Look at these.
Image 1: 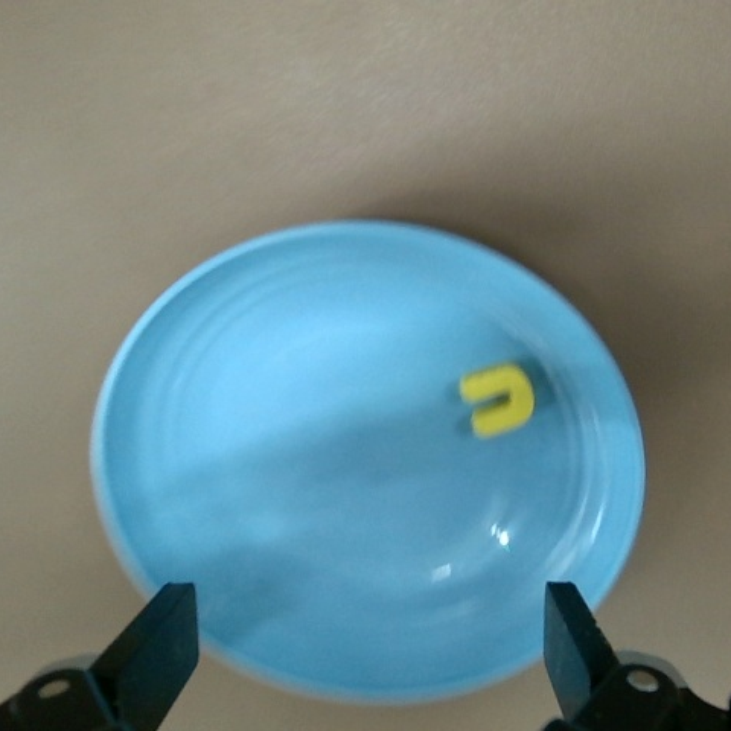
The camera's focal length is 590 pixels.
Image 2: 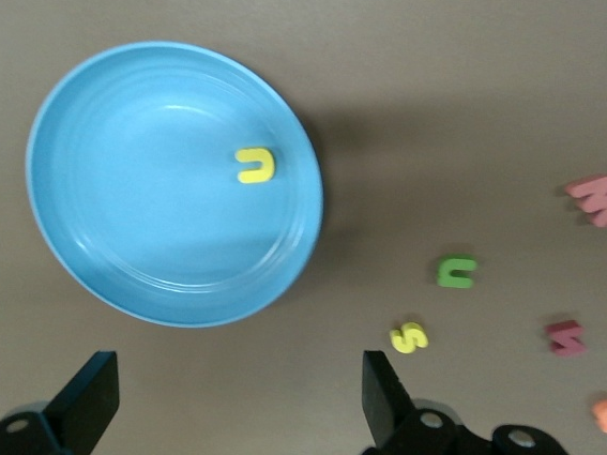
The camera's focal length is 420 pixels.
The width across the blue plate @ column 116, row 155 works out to 0.20 m.
